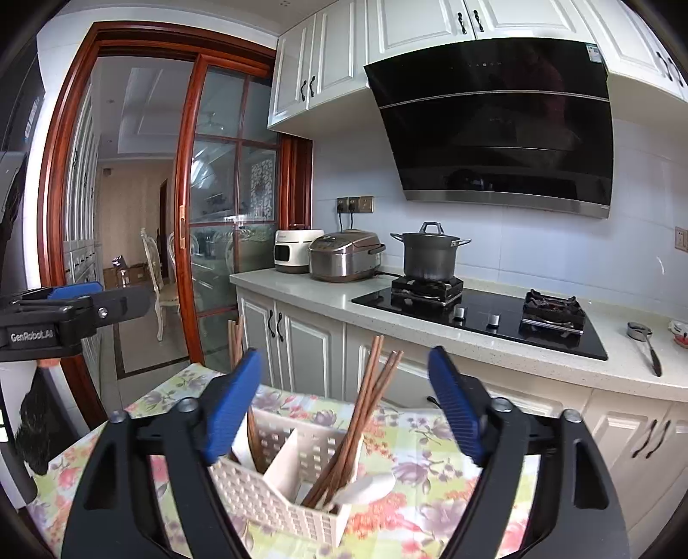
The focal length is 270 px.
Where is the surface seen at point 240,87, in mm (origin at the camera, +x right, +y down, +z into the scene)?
(-666, -1237, 1236)

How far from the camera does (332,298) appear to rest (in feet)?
3.038

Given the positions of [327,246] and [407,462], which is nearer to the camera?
[407,462]

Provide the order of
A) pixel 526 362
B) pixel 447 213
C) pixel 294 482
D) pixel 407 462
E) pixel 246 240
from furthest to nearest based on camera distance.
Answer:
pixel 246 240, pixel 447 213, pixel 526 362, pixel 407 462, pixel 294 482

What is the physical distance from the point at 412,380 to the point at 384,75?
3.550 feet

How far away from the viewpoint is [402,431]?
415 millimetres

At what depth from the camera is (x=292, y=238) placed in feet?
4.263

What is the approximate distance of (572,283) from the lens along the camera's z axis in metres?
0.784

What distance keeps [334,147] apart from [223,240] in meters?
0.870

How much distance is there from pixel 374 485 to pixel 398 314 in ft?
1.963

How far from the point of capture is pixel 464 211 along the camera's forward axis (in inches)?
41.94

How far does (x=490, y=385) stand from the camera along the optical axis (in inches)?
21.66

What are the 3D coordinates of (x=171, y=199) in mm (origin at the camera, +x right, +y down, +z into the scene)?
(-3198, -1554, 3921)

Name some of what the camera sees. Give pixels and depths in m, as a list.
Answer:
- white spoon [366,488]: 0.176 m
- caddy [284,486]: 0.219 m

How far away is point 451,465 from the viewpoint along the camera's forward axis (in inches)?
12.64

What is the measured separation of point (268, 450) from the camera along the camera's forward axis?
0.266 meters

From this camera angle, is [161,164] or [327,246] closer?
[327,246]

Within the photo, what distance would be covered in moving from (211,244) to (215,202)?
0.243 metres
